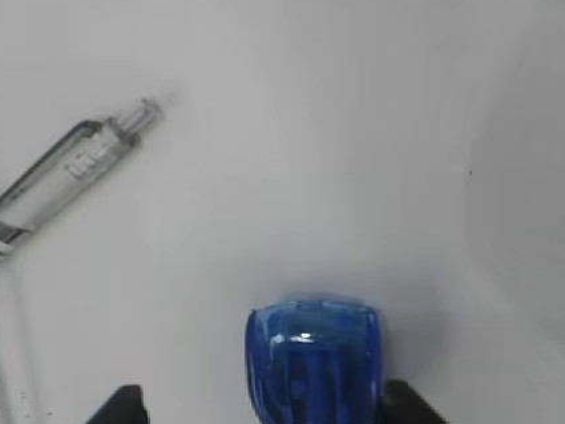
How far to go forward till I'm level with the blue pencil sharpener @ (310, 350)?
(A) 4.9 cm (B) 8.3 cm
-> A
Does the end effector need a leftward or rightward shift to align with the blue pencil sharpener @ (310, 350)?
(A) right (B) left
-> A
